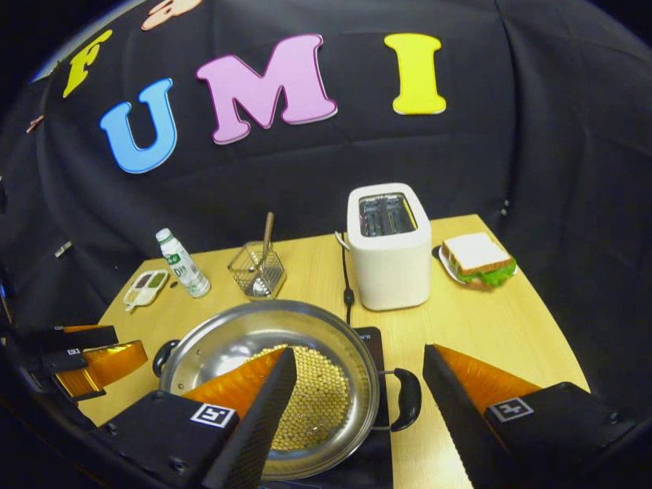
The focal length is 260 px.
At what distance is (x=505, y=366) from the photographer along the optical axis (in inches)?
10.47

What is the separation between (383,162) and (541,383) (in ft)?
2.382

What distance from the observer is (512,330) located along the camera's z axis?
1.024 feet

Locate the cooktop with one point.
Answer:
[367, 478]

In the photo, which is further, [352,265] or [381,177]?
[381,177]

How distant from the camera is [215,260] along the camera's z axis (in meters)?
0.741

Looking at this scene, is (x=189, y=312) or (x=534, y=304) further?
(x=189, y=312)

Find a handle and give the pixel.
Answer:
[408, 398]

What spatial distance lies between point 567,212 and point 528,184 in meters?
0.186

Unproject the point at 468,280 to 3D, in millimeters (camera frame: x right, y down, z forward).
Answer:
(252, 76, 403)

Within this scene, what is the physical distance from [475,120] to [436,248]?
0.504 metres

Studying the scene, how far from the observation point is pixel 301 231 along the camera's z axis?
2.807ft

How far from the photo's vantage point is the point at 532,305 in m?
0.332

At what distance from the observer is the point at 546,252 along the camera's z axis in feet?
2.101

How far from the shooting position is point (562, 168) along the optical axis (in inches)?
19.55

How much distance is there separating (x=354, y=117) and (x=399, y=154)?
18.5 centimetres

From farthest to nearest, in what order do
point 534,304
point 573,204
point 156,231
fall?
point 156,231
point 573,204
point 534,304

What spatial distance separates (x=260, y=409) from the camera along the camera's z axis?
82mm

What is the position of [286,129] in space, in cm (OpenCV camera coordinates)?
(-12.1, -37.1, 66.3)
